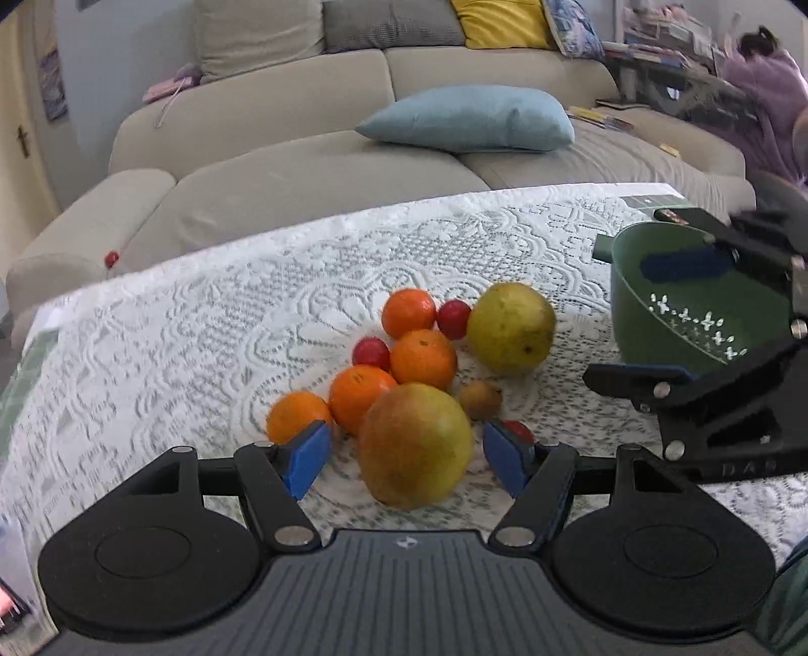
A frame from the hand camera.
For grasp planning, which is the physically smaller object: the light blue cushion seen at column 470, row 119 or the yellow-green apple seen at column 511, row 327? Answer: the yellow-green apple
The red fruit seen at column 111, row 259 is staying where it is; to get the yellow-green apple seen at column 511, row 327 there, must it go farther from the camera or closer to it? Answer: farther
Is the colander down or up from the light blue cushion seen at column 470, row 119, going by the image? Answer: down
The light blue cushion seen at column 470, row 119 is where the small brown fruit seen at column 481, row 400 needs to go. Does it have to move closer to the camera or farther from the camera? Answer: farther
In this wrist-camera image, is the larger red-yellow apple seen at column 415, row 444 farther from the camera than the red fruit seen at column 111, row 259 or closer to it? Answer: closer
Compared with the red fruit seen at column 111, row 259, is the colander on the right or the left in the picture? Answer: right
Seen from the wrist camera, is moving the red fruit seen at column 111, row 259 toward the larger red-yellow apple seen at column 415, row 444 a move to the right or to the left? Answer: right
